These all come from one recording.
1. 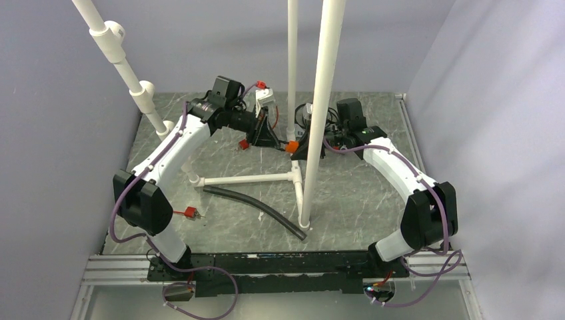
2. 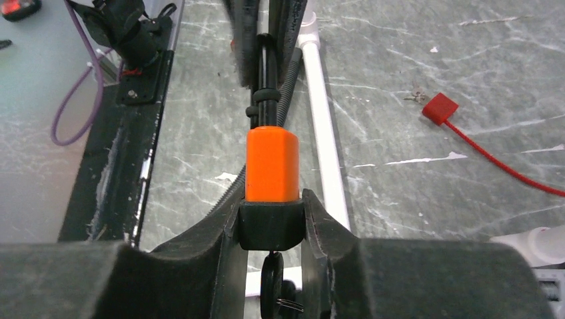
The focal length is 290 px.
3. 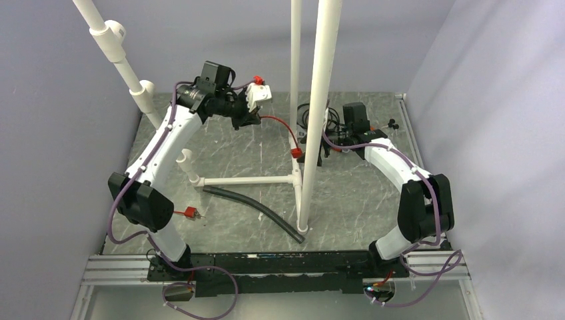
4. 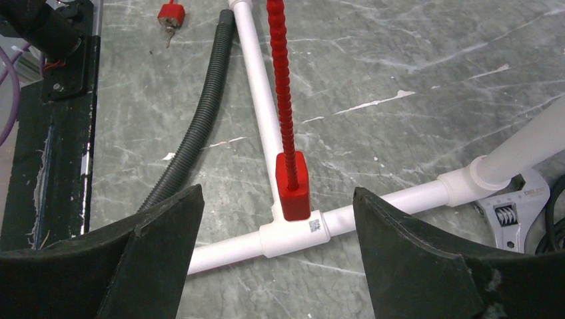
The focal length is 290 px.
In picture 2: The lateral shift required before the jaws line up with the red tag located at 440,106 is 8 in right.
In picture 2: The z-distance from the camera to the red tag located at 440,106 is 15 in.
